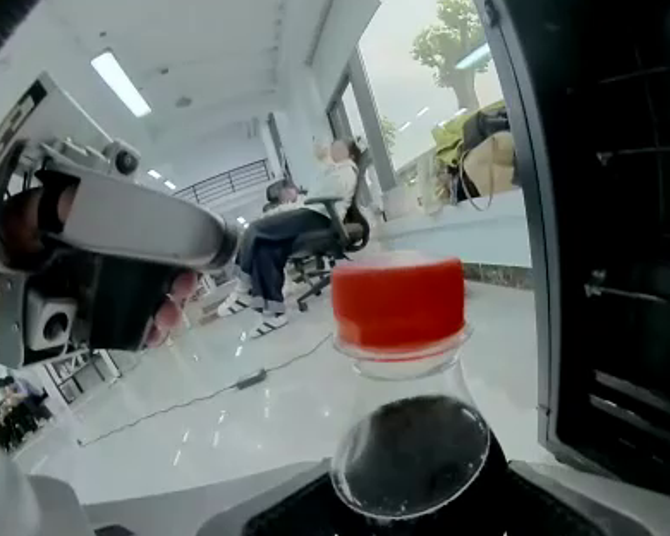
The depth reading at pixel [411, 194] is 1745 millimetres.
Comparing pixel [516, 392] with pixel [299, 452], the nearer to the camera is pixel [516, 392].
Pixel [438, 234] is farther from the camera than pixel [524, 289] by 518 millimetres.
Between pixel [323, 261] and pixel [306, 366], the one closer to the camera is pixel [306, 366].
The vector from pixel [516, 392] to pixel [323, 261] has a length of 1650 millimetres.
